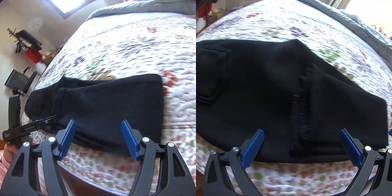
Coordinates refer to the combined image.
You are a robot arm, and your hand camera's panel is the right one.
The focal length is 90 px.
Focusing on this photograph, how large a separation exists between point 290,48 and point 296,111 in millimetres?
113

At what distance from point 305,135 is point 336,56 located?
247 millimetres

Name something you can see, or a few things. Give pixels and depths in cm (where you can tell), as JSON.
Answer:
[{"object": "grey duvet", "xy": [385, 40]}, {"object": "quilted bed", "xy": [302, 22], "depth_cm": 32.0}, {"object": "back pocket", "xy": [204, 75]}]

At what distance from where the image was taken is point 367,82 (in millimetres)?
245

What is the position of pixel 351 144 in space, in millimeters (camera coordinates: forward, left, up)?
(70, -57, -46)

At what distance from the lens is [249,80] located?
12.7 centimetres

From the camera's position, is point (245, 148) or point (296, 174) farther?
point (296, 174)

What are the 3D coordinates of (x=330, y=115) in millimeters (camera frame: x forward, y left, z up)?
(134, -57, -27)

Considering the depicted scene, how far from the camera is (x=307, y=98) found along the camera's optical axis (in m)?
0.14

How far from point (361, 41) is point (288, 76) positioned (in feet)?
2.82

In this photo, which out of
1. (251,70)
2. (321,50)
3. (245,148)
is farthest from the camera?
(321,50)

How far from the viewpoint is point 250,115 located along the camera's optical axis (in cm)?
11.8

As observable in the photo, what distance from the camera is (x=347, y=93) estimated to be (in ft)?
0.47

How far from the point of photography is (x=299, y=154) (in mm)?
113

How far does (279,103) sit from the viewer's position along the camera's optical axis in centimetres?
13.1

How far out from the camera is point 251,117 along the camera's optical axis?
4.64 inches

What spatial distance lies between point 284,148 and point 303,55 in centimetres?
15.7

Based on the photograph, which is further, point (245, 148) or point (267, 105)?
point (267, 105)
